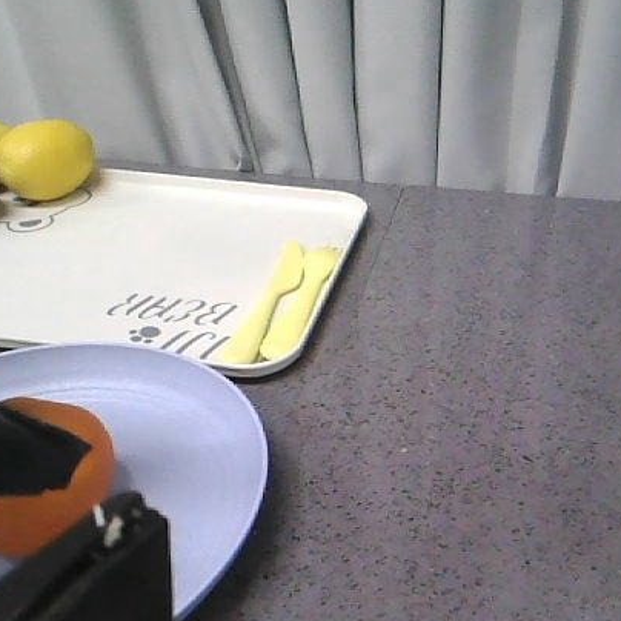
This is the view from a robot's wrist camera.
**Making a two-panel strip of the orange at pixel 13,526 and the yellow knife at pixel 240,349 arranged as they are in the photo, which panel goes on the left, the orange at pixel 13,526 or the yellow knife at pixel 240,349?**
the orange

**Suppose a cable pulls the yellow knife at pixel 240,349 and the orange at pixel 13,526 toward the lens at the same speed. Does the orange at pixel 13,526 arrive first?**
yes

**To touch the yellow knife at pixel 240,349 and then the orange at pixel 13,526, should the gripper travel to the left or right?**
left

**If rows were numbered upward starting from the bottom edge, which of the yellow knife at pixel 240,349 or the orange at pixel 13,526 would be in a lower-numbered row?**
the orange

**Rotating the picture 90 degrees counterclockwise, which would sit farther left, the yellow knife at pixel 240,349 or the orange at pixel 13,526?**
the yellow knife

